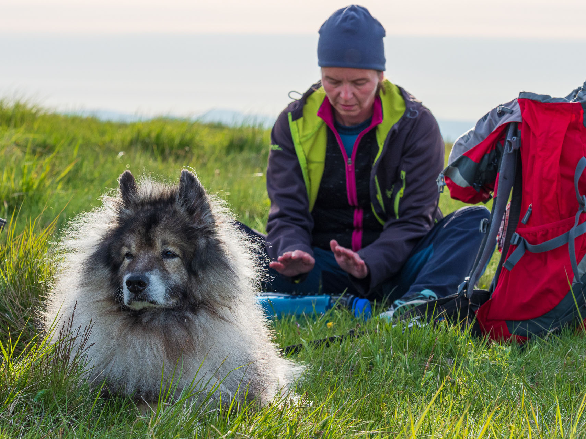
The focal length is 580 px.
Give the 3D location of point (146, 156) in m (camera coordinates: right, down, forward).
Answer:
(-2.05, -0.89, 8.14)

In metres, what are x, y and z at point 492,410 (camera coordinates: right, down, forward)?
(0.81, 0.78, 2.39)

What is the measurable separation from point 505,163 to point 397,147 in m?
0.91

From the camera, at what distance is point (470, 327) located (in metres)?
3.22

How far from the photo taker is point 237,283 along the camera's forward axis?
2.76 metres

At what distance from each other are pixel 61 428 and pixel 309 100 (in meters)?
2.94

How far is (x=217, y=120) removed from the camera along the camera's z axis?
1477cm

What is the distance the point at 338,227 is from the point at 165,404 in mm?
2397

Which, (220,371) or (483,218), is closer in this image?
(220,371)

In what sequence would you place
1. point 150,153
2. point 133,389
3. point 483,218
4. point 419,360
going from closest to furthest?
point 133,389
point 419,360
point 483,218
point 150,153

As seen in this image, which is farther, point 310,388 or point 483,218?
point 483,218

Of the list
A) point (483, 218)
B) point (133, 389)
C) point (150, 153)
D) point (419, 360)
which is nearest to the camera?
point (133, 389)

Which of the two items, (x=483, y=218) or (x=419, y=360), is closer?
(x=419, y=360)

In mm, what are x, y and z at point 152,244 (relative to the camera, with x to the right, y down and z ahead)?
(-618, 108, 2560)

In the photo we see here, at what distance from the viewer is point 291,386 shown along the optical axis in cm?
279

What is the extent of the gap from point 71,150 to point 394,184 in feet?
17.2

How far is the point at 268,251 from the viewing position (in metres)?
4.21

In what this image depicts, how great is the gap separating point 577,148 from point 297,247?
5.92ft

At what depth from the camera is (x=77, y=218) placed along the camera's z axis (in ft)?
11.9

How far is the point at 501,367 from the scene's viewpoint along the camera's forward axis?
303cm

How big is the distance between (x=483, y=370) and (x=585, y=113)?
5.14ft

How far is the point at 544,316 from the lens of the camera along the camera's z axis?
3.48 meters

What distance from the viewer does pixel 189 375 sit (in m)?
2.56
